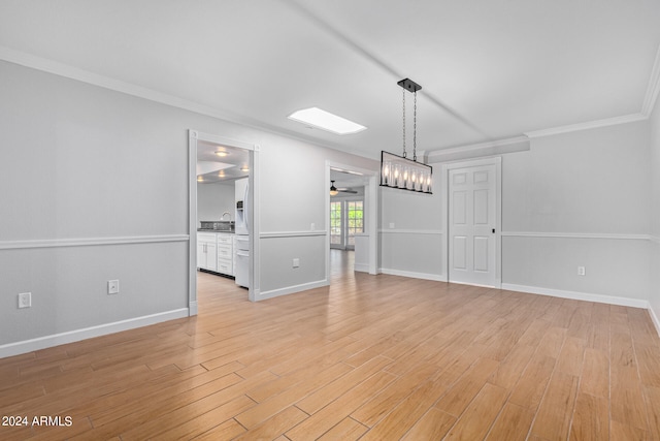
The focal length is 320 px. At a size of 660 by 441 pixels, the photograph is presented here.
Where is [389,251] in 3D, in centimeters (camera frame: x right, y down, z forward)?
(125, 65, 674)

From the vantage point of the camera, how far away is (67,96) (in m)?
2.92

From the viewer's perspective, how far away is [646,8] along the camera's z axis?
206cm

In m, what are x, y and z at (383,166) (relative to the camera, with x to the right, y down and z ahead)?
(0.57, -0.58, 3.42)

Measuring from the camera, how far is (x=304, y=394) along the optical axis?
2.06 m

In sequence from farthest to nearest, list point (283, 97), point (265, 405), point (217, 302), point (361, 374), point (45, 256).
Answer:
point (217, 302) > point (283, 97) > point (45, 256) > point (361, 374) > point (265, 405)

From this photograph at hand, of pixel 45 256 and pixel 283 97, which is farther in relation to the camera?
pixel 283 97

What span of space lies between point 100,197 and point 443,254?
17.3ft

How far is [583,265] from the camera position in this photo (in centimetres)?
455

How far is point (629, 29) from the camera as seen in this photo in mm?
2287

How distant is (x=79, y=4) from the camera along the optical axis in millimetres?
2033

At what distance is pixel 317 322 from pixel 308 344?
2.00ft

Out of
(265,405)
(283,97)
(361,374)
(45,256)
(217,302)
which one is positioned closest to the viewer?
(265,405)

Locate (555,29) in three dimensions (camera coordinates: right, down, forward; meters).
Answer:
(1.62, -1.37, 2.29)

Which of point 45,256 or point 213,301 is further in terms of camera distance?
point 213,301

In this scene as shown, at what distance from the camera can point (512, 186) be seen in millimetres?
5191

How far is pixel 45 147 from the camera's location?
2805 mm

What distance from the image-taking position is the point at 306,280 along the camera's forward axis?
5180 millimetres

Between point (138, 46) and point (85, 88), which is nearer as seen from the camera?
point (138, 46)

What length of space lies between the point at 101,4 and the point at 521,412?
3610 mm

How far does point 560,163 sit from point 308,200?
3.83 metres

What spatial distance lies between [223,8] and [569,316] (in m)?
4.65

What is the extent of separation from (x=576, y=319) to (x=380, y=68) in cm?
354
